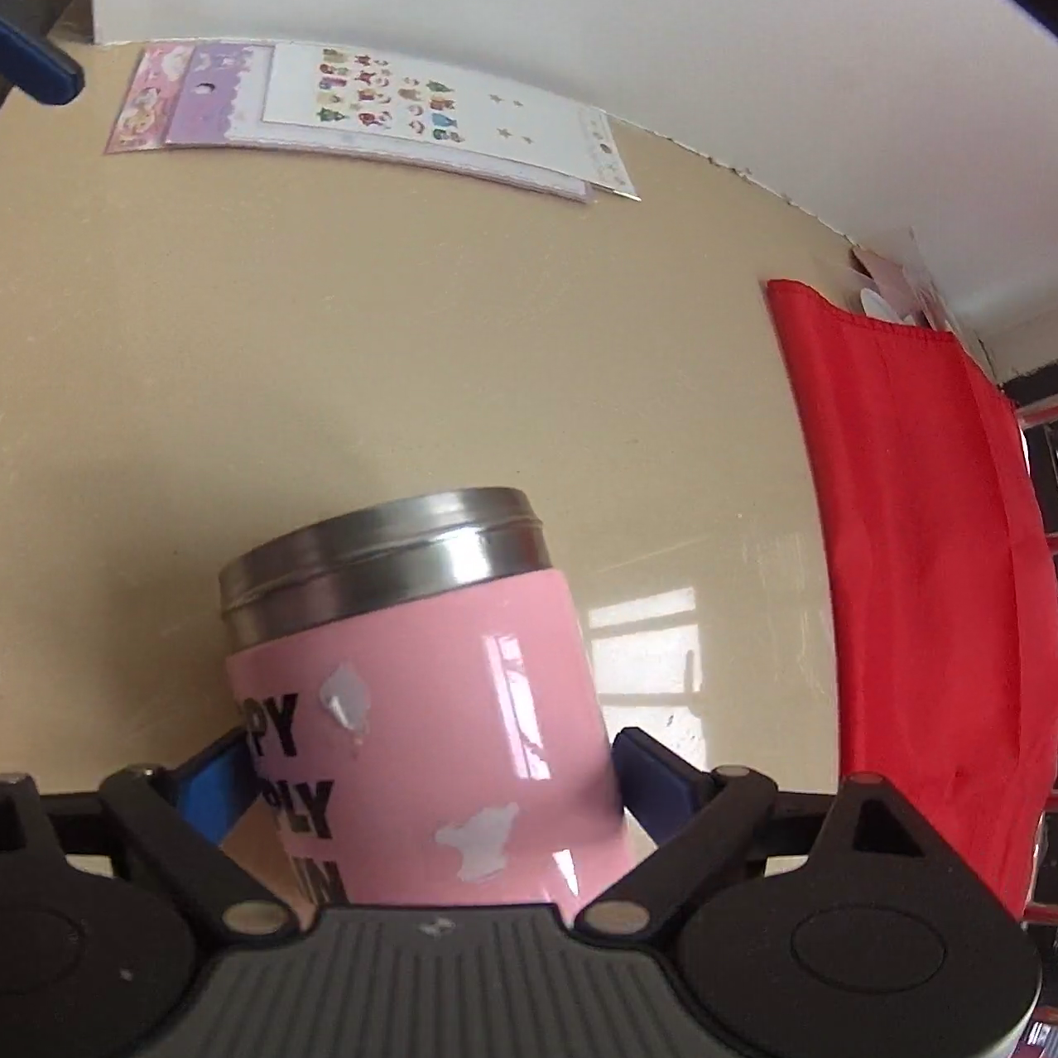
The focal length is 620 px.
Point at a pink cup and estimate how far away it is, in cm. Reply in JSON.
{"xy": [411, 680], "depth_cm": 9.8}
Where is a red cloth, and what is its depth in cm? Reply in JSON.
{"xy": [940, 567], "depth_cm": 28.5}
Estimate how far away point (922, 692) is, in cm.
27.6
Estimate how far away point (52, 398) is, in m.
0.159
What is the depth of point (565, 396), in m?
0.223
